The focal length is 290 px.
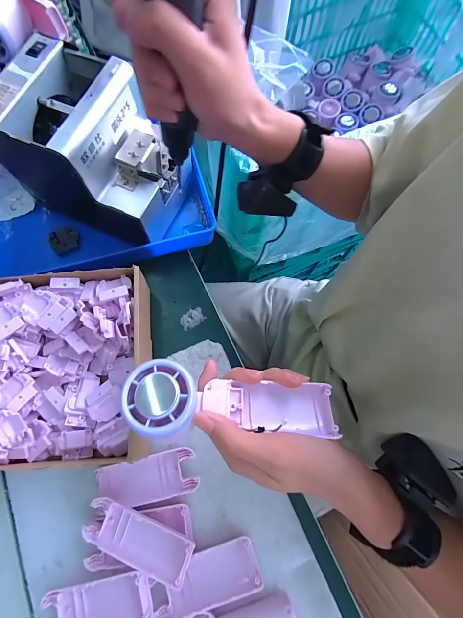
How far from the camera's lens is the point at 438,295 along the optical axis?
0.739 ft

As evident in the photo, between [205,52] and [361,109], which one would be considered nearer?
[205,52]

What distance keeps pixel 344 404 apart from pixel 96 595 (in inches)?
13.10

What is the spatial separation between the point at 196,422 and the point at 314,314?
22.8 cm

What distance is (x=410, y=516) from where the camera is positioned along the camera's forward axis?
25.2 cm

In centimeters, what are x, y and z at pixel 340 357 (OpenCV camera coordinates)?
(12.0, 5.3, 34.7)

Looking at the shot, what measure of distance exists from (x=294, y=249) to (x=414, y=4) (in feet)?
2.247

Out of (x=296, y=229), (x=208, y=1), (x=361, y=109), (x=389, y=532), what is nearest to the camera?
(x=208, y=1)

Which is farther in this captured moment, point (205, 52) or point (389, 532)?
point (389, 532)

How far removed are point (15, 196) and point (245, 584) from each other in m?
0.535

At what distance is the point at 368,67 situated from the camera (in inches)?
31.06

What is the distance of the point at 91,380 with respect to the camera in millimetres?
318

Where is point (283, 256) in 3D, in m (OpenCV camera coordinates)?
(0.099, -0.107, 0.605)

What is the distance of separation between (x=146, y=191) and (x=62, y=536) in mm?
377

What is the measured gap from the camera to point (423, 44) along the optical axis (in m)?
0.757

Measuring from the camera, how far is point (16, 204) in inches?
15.22

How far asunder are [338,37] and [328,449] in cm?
94.1

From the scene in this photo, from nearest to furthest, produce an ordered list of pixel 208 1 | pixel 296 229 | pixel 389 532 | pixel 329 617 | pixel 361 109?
pixel 208 1, pixel 389 532, pixel 329 617, pixel 296 229, pixel 361 109

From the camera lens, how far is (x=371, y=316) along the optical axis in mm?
299

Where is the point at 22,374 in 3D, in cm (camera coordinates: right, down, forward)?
(-22.9, 7.1, 29.9)

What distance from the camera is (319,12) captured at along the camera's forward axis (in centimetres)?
66.0

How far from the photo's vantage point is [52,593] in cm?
27.0

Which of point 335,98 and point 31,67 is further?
point 335,98
